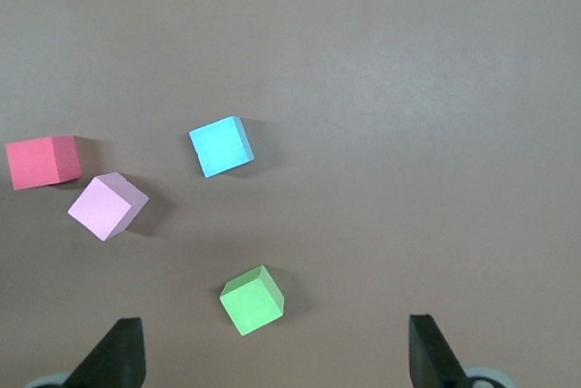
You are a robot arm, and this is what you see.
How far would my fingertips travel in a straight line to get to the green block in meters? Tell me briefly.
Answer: Distance from the claw tips to the green block is estimated at 0.431 meters.
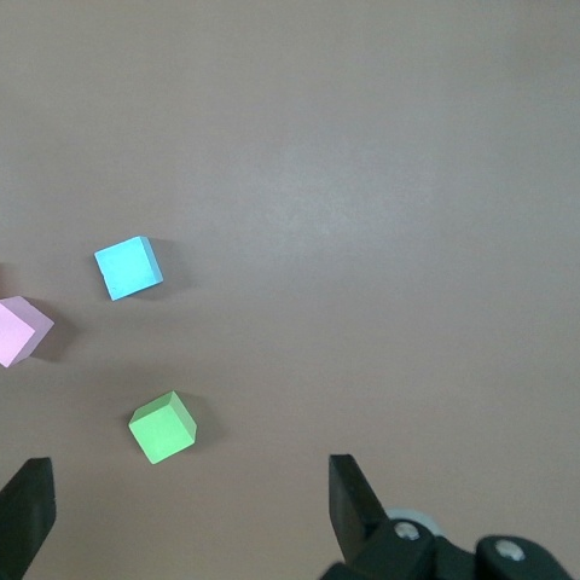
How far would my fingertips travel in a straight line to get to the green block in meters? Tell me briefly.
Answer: Distance from the claw tips to the green block is estimated at 0.428 meters.
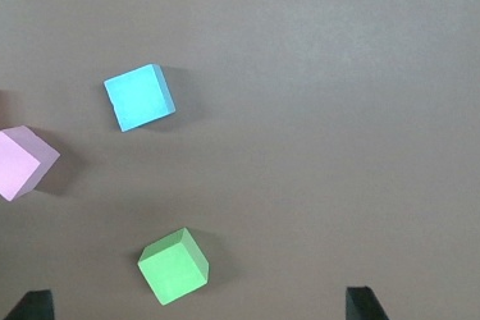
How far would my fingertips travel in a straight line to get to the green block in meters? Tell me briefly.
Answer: Distance from the claw tips to the green block is estimated at 0.430 meters.
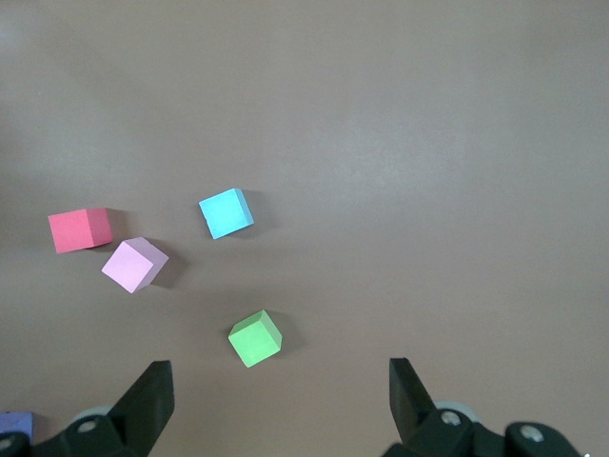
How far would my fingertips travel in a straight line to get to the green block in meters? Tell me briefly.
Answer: Distance from the claw tips to the green block is estimated at 0.429 meters.
